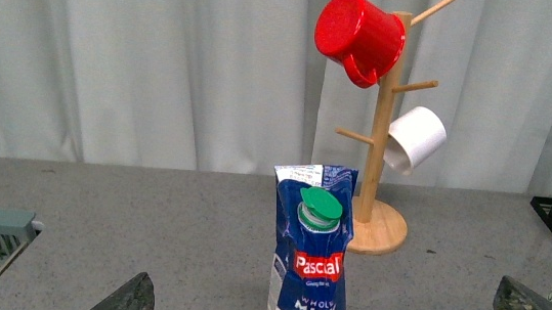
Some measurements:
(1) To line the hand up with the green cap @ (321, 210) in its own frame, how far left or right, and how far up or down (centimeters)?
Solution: right by 1.6, down by 7.4
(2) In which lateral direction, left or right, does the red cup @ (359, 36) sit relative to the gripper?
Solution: right
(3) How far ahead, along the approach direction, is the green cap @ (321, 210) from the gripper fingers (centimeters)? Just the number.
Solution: 17.0
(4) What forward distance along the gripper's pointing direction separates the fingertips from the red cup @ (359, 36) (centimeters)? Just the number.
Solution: 34.6
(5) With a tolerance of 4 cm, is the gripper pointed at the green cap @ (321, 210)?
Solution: no
